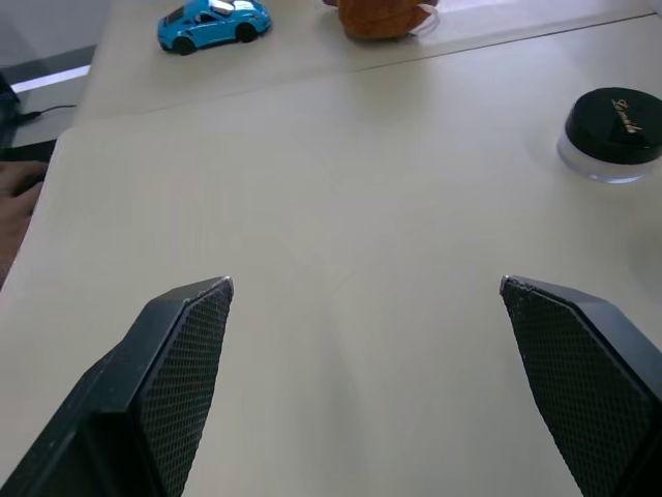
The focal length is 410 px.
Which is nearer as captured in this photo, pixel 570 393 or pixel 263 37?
pixel 570 393

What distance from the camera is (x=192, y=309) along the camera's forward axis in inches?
2.95

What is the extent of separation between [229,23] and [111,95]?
0.119 m

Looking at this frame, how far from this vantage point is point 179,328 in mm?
69

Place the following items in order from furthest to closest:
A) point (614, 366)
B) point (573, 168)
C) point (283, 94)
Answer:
point (283, 94) > point (573, 168) > point (614, 366)

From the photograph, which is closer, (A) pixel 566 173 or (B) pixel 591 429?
(B) pixel 591 429

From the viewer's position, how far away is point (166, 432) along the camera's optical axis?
6.3 centimetres

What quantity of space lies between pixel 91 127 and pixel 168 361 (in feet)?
1.066

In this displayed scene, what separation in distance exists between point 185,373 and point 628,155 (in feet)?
0.798

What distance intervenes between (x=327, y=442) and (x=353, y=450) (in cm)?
1.1

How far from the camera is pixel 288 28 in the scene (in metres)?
0.374

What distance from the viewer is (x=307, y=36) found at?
36.1cm

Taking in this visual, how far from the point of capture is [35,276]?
0.238 m

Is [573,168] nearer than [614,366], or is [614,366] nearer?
[614,366]

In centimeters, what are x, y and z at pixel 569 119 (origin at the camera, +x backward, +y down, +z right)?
(-23.0, -7.3, 13.7)

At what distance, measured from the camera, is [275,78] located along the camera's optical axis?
1.081ft

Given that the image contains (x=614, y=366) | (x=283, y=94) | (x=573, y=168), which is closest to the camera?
(x=614, y=366)

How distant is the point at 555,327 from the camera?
7.7cm

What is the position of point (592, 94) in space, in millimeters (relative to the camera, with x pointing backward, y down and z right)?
(-232, -88, 152)

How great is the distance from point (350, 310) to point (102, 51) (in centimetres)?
37.7

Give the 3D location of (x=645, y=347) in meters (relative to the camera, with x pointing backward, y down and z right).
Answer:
(-0.064, 0.016, 0.050)

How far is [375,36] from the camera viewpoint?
31.9 centimetres

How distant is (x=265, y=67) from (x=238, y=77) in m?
0.024
